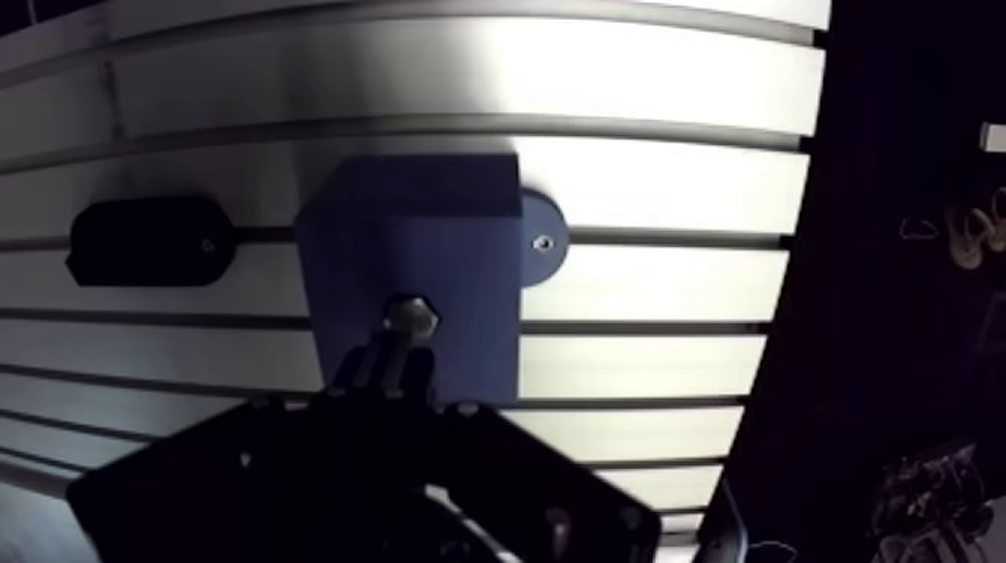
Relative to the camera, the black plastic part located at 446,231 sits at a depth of 18 cm.
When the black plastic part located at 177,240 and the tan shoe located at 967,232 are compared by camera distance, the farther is the tan shoe.
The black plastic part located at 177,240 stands 2 cm high.
